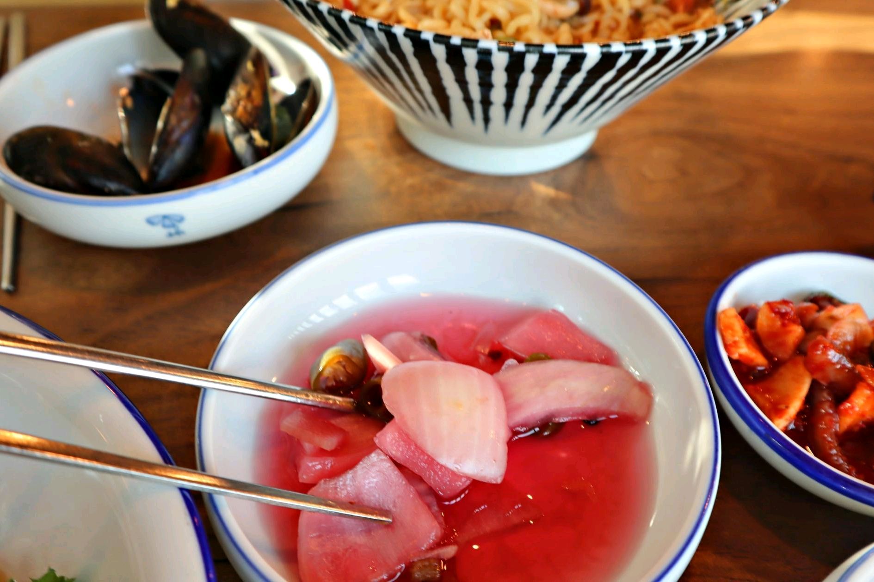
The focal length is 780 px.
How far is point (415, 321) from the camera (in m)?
0.27
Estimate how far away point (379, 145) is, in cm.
35.1
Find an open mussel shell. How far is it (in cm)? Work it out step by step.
Pixel: (182, 124)
Edges: (161, 190), (203, 51)
Apparent span = sqrt((203 - 161)^2 + (190 - 51)^2) = 145 px
Physical span: about 5.5 cm
Distance = focal length * physical span / apparent span = 780 * 5.5 / 145 = 29.6 cm
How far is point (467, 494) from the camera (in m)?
0.23
